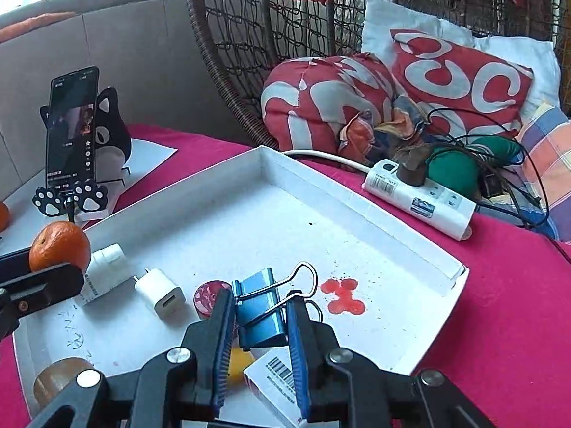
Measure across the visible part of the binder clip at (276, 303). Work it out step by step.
Physical size ≈ 2.8 cm
Edges: (274, 280), (282, 346)
Size in pixels = √((282 − 274)² + (346 − 280)²) = 66 px
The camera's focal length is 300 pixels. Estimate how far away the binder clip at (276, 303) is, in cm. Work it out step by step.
Distance from the camera = focal length × physical size ÷ size in pixels = 300 × 2.8 ÷ 66 = 12.7 cm
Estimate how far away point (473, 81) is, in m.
0.516
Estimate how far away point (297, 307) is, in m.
0.109
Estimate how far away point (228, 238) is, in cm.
28.5
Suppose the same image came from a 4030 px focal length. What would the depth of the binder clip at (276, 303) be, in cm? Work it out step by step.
Distance from the camera = focal length × physical size ÷ size in pixels = 4030 × 2.8 ÷ 66 = 171.0 cm
